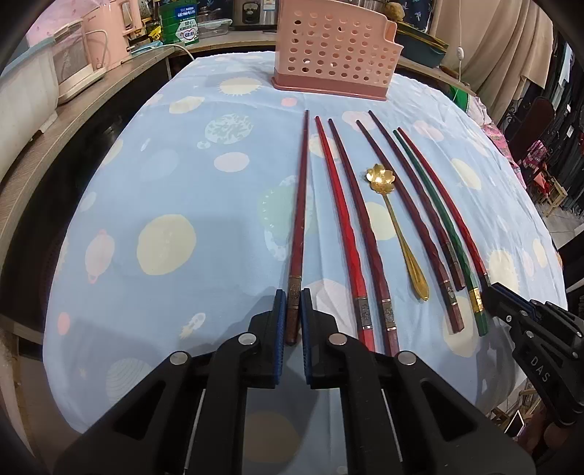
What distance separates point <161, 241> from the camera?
Roughly 13.6 centimetres
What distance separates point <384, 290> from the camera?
Roughly 13.1 centimetres
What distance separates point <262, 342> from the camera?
Roughly 8.1 centimetres
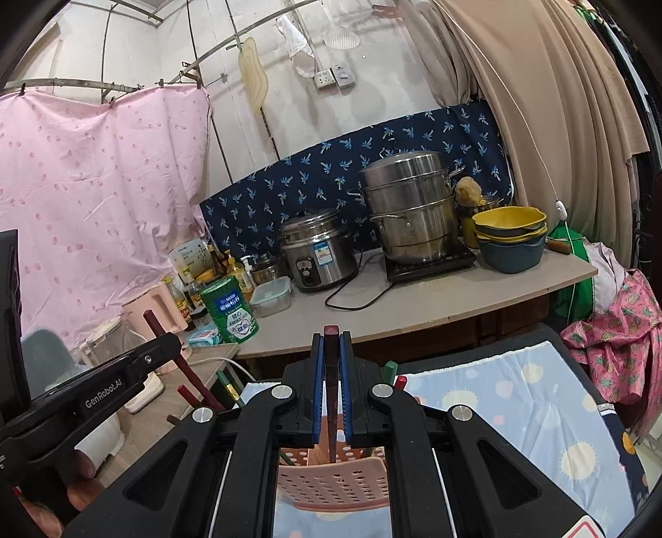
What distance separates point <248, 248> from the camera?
Roughly 123.2 centimetres
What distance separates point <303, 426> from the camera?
Roughly 6.4 centimetres
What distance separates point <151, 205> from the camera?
Roughly 86.3 centimetres
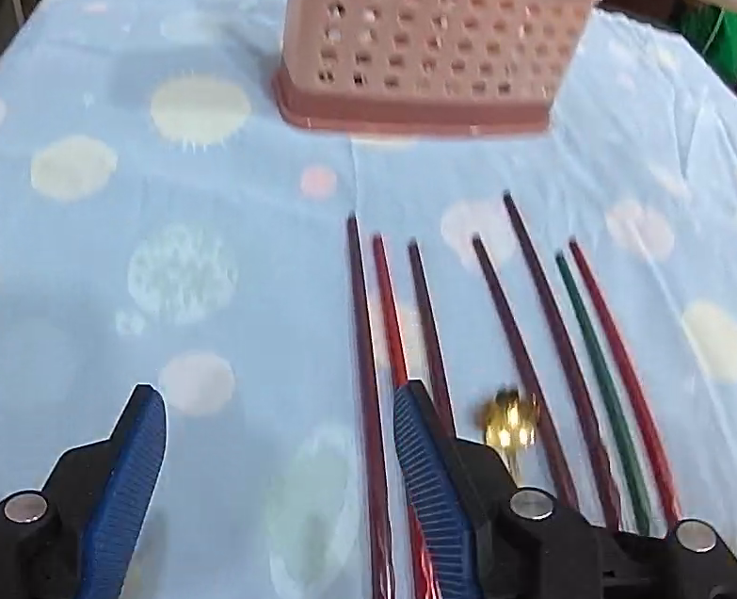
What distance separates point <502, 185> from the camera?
Roughly 32.6 centimetres
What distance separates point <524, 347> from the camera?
Roughly 26.1 centimetres
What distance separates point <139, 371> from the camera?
Roughly 22.1 centimetres
